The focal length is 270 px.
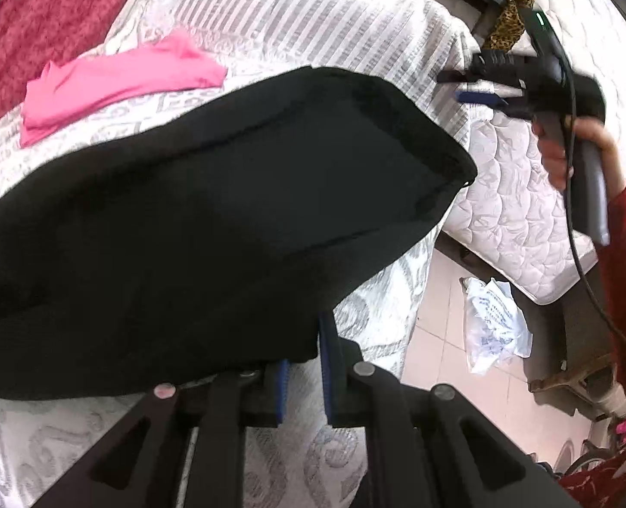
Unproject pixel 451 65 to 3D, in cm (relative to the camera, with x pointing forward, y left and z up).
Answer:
(26.0, -19.1, 26.1)

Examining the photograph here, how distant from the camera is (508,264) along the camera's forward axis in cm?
75.3

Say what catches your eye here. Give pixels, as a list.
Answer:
- black pants (197, 221)
- pink garment (115, 88)

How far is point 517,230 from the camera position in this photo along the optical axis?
2.187ft

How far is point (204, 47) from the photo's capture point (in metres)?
0.291

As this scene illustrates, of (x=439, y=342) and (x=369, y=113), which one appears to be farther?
(x=439, y=342)

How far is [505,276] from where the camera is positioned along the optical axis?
79.5cm

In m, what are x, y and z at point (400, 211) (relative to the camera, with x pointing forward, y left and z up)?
(0.199, -0.069, 0.033)

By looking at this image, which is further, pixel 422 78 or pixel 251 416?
pixel 422 78

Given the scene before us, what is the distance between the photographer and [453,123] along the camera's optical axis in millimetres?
298

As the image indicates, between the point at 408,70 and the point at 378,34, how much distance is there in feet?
0.213

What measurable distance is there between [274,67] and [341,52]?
0.095 metres

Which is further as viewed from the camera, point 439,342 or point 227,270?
point 439,342

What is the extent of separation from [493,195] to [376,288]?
706 mm

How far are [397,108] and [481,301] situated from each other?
82.0 centimetres

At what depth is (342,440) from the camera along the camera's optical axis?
0.101 metres

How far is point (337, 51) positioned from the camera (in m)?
0.279

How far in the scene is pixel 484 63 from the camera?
146 millimetres
